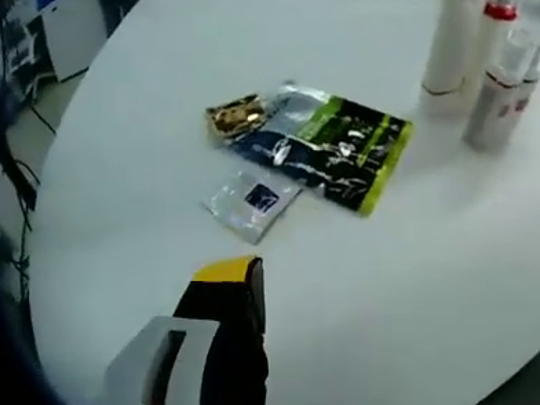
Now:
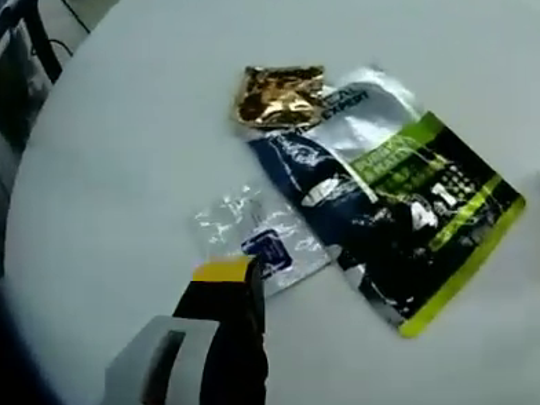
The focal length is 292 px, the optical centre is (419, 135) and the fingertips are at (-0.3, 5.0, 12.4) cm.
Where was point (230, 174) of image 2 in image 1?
[220, 168]
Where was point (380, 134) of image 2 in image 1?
[306, 115]
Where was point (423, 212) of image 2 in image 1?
[347, 146]
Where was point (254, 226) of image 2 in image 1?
[249, 187]
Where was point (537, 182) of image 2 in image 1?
[418, 111]
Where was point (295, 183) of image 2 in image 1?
[266, 155]
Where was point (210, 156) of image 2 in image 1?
[203, 164]
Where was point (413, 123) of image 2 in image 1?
[324, 104]
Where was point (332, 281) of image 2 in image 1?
[307, 198]
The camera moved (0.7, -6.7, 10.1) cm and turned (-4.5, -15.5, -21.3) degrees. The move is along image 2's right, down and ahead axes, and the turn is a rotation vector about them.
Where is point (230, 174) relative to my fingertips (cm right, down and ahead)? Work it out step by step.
In image 1: (220, 168)
Lens distortion: too large to triangulate
Depth by eye ~ 14.7 cm
Right of the camera ~ -11.3 cm
Down from the camera ~ 2.3 cm
Offset = (right, down, depth) - fingertips = (-11.3, 2.3, 14.7) - (-0.3, 5.0, 12.4) = (-11.0, -2.7, 2.3) cm
Is that point where the fingertips would close? no
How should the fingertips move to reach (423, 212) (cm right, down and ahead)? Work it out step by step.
In image 1: (347, 146)
Lens distortion: small
With the camera's turn undone = (347, 146) rotated by (4.5, 15.5, 21.3) degrees = (431, 112)
Disparity in y = 112 - 212 = -100 px
Pixels from centre = 112 - 135 = -23 px
Depth = (focal length * move down - pixels from centre * move ahead) / disparity = (292 * (-6.7) - (-23) * 10.1) / (-100) = (-1956.4 - (-232.3)) / (-100) = -1724.1 / (-100) = 17.2 cm
Right of the camera ~ 0.3 cm
Down from the camera ~ 4.7 cm
Offset = (right, down, depth) - fingertips = (0.3, 4.7, 17.2) - (-0.3, 5.0, 12.4) = (0.6, -0.3, 4.8) cm
Is that point where the fingertips would close? no
